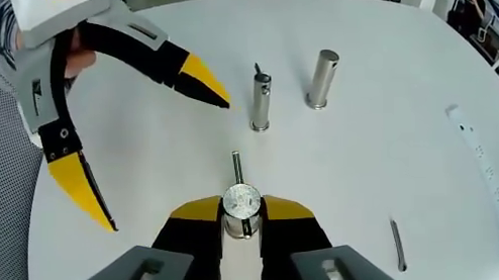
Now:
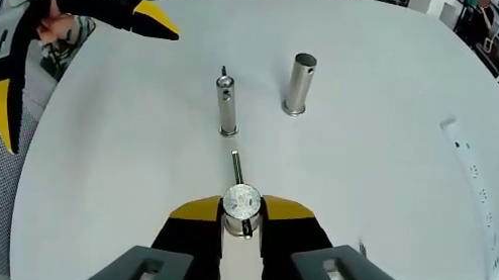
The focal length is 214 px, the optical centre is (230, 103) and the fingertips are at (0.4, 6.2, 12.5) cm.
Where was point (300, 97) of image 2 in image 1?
[323, 91]
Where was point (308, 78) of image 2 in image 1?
[332, 72]
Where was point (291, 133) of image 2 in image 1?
[315, 126]
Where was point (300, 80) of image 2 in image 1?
[324, 74]
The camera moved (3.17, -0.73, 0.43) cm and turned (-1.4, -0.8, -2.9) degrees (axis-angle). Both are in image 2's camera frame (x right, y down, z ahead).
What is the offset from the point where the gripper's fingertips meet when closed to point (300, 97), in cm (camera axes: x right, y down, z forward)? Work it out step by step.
In image 1: (323, 91)
Lens distortion: too large to triangulate
Depth by eye ~ 19.7 cm
Right of the camera ~ 6.7 cm
Down from the camera ~ -0.5 cm
From the fingertips = (right, down, depth) - fingertips = (6.7, -0.5, 19.7) - (0.4, 6.2, 12.5) = (6.3, -6.7, 7.2) cm
Between the fingers? no
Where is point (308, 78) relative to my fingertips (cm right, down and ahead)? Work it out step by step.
In image 1: (332, 72)
Lens distortion: too large to triangulate
Depth by eye ~ 18.0 cm
Right of the camera ~ 6.9 cm
Down from the camera ~ -2.2 cm
From the fingertips = (right, down, depth) - fingertips = (6.9, -2.2, 18.0) - (0.4, 6.2, 12.5) = (6.5, -8.4, 5.5) cm
Between the fingers? no
